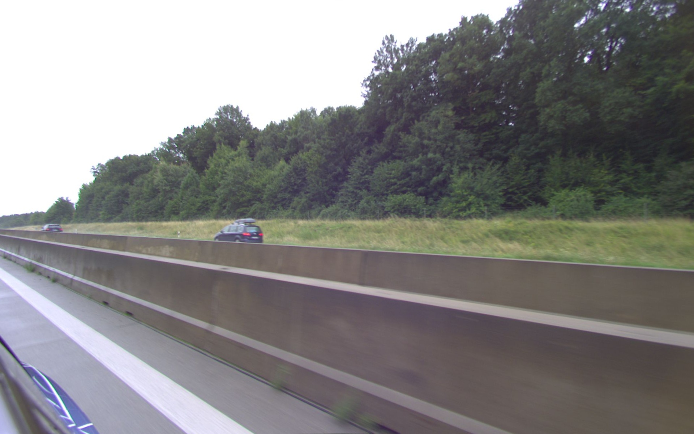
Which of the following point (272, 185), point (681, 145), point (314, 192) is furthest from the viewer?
point (272, 185)

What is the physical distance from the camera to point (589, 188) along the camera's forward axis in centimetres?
3494

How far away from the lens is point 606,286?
13.4 ft

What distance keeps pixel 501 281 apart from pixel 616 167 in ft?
147

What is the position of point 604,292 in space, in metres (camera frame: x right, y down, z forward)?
(2.97, 0.84, 4.07)

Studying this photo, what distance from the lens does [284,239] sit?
24543mm

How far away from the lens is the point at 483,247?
977 inches

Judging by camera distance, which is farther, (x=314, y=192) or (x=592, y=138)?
(x=314, y=192)

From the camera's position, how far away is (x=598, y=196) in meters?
33.6

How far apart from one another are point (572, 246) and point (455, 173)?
1960cm

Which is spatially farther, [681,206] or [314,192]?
[314,192]

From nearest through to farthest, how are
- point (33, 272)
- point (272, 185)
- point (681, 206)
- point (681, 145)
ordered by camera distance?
point (33, 272), point (681, 206), point (681, 145), point (272, 185)

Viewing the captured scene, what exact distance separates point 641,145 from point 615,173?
6838 millimetres

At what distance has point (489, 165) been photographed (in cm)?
4418

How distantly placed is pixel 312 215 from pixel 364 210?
10.6m

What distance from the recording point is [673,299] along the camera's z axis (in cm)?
368

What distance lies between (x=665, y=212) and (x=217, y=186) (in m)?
71.3

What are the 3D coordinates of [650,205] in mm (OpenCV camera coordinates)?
(25448, -816, 29711)

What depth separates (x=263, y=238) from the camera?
24.3 meters

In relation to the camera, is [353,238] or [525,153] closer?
[353,238]

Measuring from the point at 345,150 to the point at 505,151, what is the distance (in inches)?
979

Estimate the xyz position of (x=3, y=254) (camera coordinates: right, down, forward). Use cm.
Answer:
(-1481, 165, 1580)

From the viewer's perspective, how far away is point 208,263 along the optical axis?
9.85 metres
